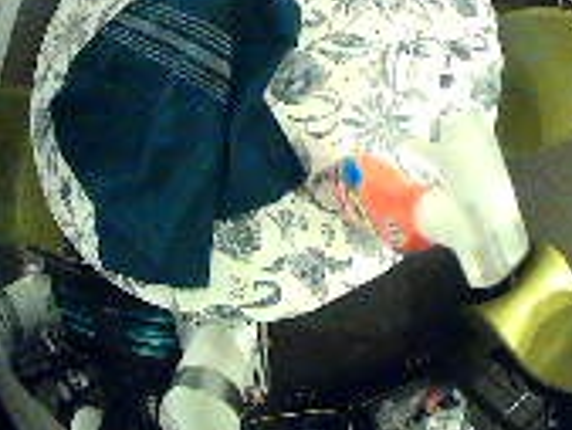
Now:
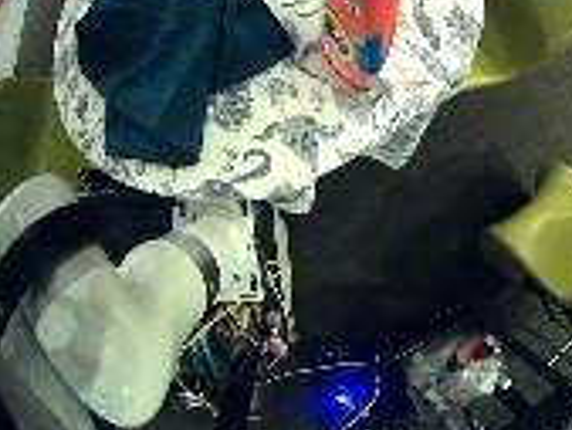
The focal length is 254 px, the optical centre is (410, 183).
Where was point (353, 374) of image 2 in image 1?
[326, 420]
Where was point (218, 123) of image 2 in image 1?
[224, 251]
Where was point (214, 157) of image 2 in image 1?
[223, 284]
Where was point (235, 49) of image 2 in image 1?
[241, 178]
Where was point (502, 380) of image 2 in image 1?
[465, 428]
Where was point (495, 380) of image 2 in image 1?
[459, 428]
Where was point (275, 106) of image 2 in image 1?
[285, 239]
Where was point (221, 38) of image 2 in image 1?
[226, 166]
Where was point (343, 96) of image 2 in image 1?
[354, 231]
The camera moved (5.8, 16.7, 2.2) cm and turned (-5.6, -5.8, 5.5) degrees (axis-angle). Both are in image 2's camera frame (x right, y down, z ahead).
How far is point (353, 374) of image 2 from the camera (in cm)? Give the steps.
In image 1: (326, 420)
Lens distortion: too large to triangulate
Depth ≈ 96.0 cm
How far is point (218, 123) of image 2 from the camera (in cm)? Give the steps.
In image 1: (224, 251)
Lens distortion: too large to triangulate
Depth ≈ 29.7 cm
